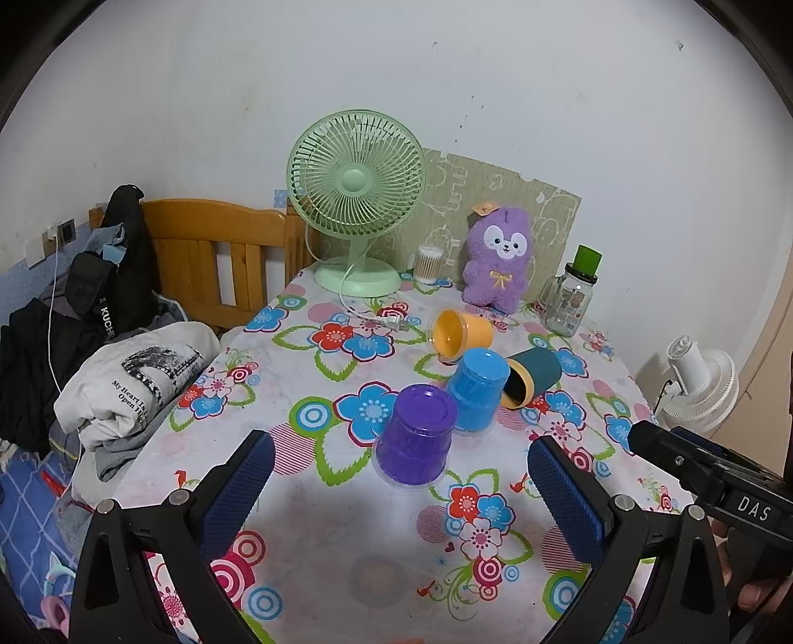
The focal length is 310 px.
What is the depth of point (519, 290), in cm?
58.1
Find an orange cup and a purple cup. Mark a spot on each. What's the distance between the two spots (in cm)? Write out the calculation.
Orange cup: pixel (461, 333), depth ≈ 42.0 cm
Purple cup: pixel (416, 436), depth ≈ 23.0 cm
Gap across the image ≈ 11.4 cm
Depth gap = 42.0 - 23.0 = 19.0 cm
Total distance = √(gap across the image² + depth gap²) = √(11.4² + 19.0²) = 22.2 cm
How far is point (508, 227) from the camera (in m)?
0.559
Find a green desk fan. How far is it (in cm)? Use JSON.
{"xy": [355, 198], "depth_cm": 41.4}
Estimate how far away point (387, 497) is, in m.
0.251
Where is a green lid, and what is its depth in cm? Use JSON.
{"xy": [587, 262], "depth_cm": 49.0}
